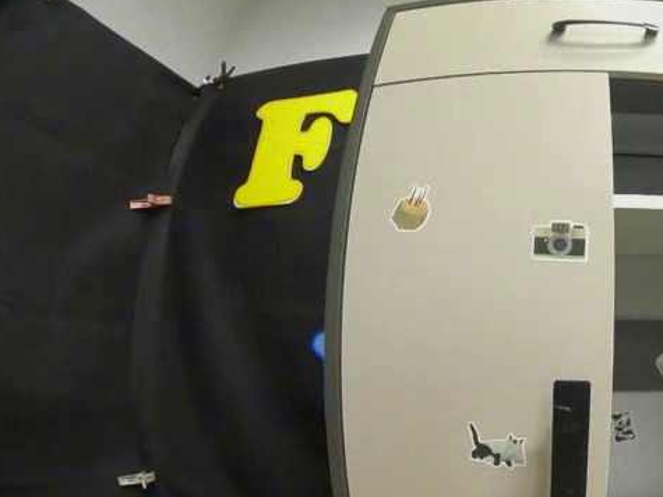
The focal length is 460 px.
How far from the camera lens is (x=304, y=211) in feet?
3.26

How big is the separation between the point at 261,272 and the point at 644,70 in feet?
2.75

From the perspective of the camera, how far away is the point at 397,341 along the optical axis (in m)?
0.40

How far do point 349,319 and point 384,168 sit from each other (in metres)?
0.17

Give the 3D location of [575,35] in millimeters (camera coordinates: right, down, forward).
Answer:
(235, -289, 403)

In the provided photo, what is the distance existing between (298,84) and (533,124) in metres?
0.88

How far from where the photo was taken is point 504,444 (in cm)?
33.1

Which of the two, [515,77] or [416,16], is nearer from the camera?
[515,77]

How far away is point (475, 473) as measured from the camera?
1.111ft

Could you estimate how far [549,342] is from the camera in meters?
0.33

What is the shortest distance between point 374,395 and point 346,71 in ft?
3.13

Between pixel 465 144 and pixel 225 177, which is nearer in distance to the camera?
pixel 465 144

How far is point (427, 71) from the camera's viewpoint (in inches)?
18.75

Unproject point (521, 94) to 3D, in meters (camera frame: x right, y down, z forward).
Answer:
(0.176, -0.188, 0.411)

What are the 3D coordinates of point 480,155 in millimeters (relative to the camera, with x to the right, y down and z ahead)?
(137, -105, 410)

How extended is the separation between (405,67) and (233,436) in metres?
0.90

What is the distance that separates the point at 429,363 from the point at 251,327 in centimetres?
66.0

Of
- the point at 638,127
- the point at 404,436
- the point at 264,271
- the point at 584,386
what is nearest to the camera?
the point at 584,386

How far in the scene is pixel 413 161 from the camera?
44.4 centimetres

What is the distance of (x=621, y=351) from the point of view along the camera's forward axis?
1.701 ft

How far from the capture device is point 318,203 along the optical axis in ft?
3.23

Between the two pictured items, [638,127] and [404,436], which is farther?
[638,127]

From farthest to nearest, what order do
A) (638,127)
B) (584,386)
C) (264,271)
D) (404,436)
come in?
(264,271) → (638,127) → (404,436) → (584,386)
